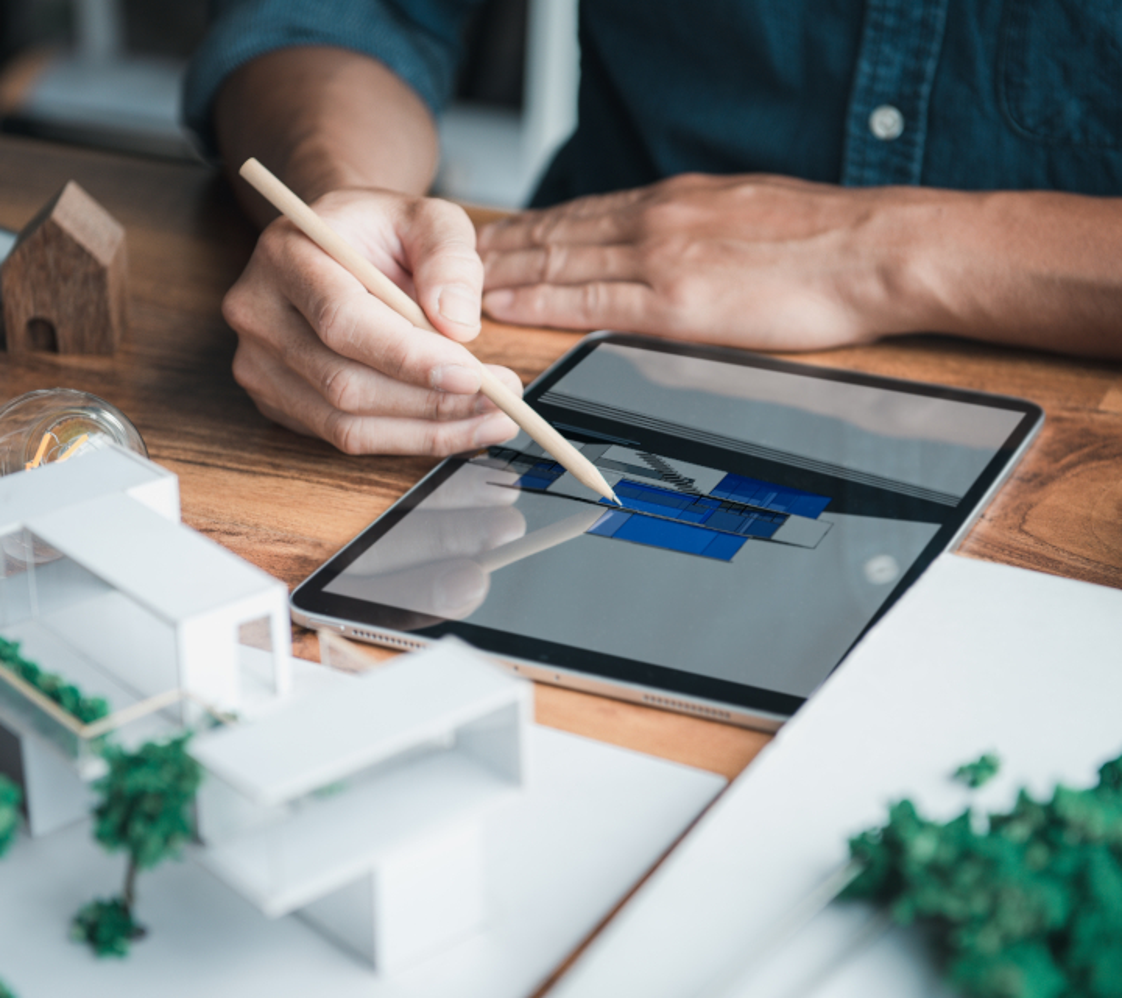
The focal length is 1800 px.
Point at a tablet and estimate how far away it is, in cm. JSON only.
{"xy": [691, 526], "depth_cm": 61.9}
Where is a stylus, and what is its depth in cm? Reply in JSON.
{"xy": [419, 318], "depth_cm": 65.5}
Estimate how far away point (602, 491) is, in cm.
63.0
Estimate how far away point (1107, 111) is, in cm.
88.7
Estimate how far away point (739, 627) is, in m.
0.56
